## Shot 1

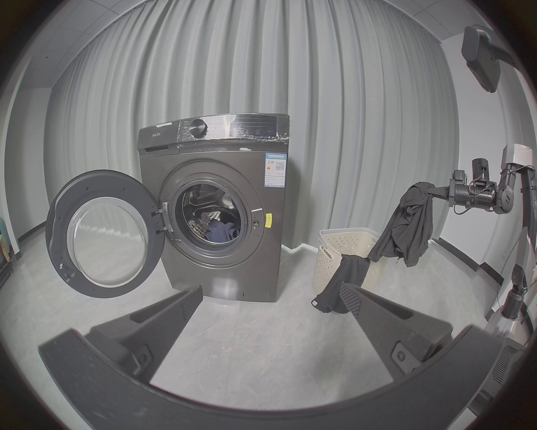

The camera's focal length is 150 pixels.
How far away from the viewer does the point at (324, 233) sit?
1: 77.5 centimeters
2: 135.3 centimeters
1
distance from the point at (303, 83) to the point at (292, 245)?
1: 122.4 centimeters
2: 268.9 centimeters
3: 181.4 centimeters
1
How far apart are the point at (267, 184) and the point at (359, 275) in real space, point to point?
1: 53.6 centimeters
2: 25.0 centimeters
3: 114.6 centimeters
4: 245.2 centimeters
1
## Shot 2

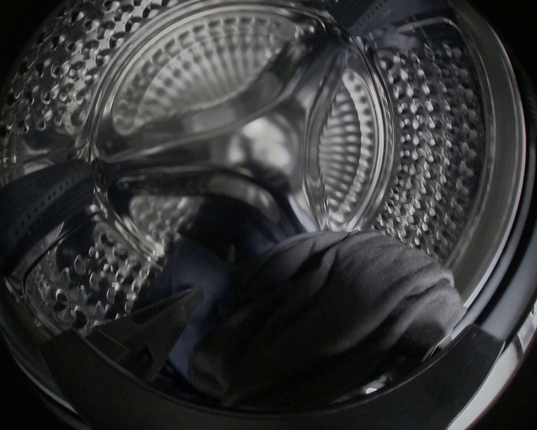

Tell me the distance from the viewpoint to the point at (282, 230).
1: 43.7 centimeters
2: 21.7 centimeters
2
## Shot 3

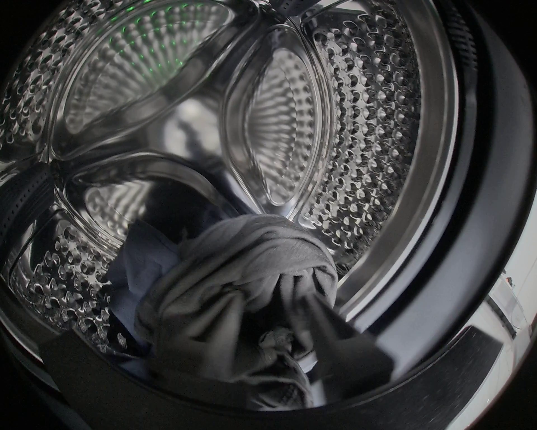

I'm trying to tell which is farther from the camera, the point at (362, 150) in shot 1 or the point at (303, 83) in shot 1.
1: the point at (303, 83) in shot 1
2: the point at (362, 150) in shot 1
2
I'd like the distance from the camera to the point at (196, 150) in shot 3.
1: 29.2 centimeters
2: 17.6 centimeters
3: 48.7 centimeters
2
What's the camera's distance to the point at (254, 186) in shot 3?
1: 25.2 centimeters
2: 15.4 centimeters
1
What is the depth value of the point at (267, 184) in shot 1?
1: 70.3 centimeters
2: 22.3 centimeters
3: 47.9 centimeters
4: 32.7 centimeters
3
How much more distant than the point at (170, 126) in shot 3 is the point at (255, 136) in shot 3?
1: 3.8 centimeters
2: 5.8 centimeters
2
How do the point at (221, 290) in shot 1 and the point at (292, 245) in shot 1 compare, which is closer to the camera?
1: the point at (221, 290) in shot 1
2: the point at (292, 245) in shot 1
1
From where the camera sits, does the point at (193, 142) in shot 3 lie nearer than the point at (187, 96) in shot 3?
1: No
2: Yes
1
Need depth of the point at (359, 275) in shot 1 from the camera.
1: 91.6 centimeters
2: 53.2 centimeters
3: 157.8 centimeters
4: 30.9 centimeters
2
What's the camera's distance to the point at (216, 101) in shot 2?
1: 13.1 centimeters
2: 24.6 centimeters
1
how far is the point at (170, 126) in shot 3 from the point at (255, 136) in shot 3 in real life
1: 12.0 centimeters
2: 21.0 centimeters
1
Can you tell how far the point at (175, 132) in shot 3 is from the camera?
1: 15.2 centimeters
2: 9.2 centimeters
1
